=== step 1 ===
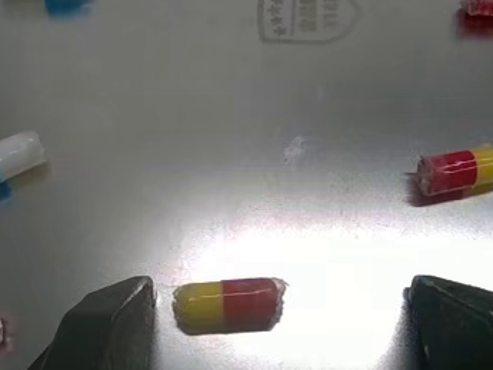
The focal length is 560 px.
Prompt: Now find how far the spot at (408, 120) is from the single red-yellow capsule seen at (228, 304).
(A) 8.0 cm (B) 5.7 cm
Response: B

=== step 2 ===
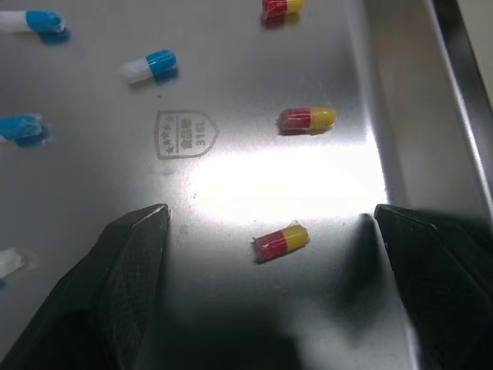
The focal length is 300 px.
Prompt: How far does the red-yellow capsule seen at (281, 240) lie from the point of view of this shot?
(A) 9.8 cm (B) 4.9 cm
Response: A

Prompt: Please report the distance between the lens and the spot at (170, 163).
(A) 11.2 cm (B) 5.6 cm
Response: A

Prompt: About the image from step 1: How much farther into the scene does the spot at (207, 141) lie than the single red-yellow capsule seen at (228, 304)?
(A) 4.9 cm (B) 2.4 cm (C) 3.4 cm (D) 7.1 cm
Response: B

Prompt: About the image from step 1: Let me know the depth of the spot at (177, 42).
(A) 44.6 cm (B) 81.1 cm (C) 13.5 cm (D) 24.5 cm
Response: C

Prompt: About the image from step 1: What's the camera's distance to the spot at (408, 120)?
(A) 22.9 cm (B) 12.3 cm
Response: B

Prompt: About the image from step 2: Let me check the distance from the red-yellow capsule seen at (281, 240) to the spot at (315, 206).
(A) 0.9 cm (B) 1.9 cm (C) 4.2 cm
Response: B

